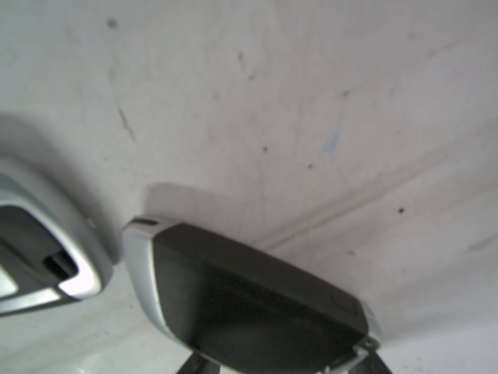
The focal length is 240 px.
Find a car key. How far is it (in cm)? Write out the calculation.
Location: (27, 255)
Edges: (29, 167), (29, 310)
Apparent span = 310 - 167 = 143 px
Actual span: about 3.7 cm
Distance = focal length * actual span / apparent span = 240 * 3.7 / 143 = 6.2 cm
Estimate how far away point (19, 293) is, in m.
0.063
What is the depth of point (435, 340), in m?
0.090
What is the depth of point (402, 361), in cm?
9.7
